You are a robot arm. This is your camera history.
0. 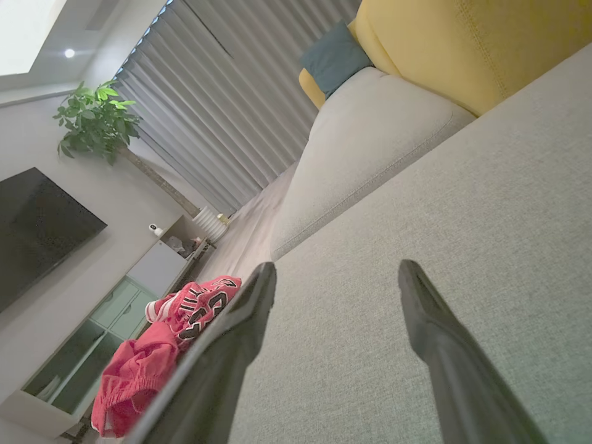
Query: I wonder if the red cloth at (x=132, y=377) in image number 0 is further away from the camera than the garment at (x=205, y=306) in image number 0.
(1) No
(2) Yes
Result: (1)
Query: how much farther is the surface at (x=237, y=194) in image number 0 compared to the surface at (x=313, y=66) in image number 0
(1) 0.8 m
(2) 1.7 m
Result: (2)
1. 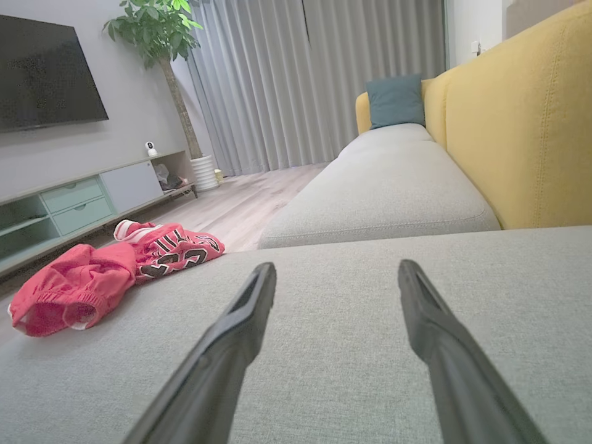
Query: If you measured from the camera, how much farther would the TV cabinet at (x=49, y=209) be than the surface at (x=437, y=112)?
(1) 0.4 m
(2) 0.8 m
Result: (1)
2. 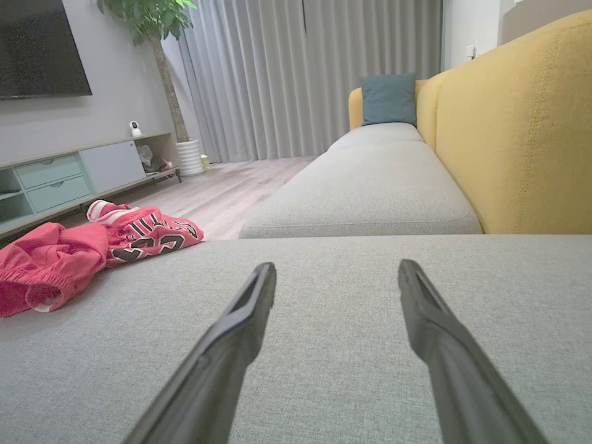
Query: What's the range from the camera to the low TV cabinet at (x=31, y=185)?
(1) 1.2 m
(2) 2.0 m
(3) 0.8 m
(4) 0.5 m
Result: (2)
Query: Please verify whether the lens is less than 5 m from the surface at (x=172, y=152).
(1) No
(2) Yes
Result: (2)
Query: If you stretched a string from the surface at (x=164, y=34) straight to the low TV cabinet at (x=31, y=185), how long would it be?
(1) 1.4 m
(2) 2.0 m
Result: (2)
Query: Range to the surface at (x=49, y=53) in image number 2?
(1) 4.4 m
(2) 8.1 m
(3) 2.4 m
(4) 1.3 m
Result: (3)
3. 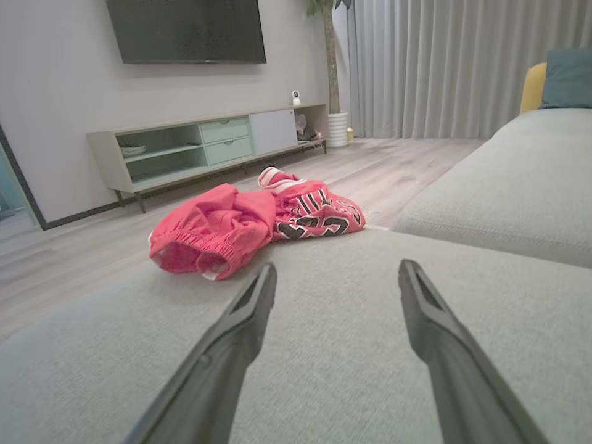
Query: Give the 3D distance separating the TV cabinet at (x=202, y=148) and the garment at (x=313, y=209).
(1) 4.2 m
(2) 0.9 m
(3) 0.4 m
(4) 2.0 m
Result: (4)
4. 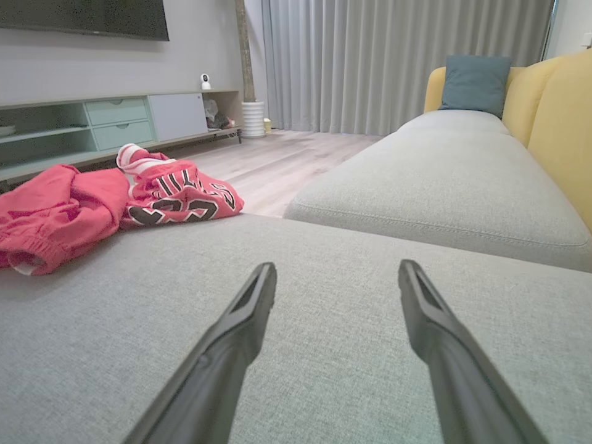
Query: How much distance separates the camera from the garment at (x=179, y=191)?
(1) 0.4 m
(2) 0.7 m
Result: (1)
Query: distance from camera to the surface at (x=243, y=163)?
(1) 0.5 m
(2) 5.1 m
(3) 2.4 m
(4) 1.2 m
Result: (3)
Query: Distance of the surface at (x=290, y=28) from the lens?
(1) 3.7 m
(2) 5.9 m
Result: (1)
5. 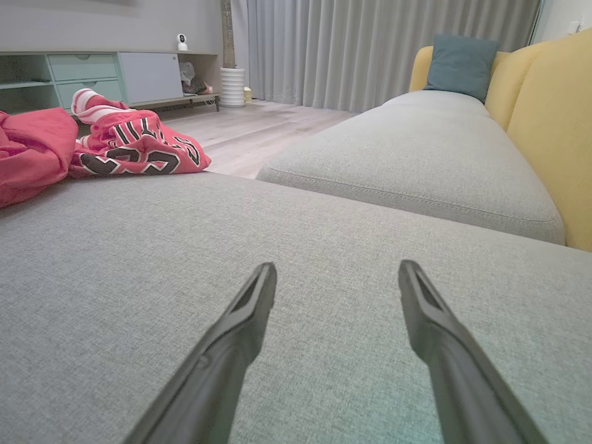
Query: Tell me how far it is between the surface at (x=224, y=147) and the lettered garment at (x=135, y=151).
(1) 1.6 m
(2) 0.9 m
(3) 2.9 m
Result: (1)
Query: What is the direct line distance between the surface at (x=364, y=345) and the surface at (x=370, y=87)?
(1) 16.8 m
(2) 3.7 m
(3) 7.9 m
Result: (2)
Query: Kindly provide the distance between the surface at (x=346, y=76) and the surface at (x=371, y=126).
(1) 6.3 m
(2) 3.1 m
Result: (2)
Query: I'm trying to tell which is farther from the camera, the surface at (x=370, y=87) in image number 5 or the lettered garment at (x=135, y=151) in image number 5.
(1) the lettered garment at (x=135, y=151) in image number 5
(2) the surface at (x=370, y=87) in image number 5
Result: (2)
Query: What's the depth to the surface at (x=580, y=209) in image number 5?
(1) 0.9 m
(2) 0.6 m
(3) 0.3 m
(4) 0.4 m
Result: (4)
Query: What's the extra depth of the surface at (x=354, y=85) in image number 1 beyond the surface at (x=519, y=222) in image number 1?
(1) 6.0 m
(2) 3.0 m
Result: (2)
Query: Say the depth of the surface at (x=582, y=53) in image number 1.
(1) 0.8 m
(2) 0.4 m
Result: (2)
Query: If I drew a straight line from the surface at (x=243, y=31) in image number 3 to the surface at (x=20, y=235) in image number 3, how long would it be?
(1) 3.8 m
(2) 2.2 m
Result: (2)
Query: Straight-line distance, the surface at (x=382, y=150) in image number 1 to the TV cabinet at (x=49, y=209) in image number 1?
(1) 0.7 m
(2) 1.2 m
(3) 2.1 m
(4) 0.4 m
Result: (3)
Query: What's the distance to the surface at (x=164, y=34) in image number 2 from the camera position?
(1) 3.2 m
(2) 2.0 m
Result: (1)
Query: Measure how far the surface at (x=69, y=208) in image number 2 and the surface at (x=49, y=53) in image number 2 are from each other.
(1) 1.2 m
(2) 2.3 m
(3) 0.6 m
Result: (1)
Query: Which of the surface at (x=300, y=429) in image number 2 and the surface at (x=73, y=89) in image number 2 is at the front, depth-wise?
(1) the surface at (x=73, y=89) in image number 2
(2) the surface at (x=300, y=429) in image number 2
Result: (2)
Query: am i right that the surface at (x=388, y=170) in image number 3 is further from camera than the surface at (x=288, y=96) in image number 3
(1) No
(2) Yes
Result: (1)
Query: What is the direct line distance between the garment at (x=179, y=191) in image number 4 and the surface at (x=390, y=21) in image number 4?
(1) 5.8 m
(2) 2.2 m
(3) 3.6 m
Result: (3)
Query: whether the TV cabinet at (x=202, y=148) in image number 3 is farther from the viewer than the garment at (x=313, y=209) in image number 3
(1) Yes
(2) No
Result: (1)
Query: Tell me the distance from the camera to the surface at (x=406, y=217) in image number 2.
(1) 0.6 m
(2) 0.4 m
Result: (1)
